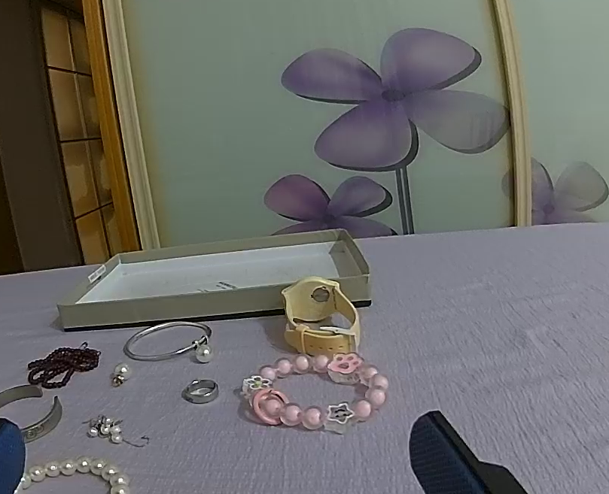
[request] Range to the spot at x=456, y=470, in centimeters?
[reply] Roughly 8.5 centimeters from the viewpoint.
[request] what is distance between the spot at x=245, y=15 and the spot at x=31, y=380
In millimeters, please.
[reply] About 819 millimeters, straight-line.
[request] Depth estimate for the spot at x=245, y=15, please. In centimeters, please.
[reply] Maybe 86.9 centimeters.
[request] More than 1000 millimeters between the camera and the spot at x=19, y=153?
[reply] Yes.
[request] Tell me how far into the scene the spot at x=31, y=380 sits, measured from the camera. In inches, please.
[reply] About 11.9 inches from the camera.
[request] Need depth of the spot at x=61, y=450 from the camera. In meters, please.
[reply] Roughly 0.226 meters.
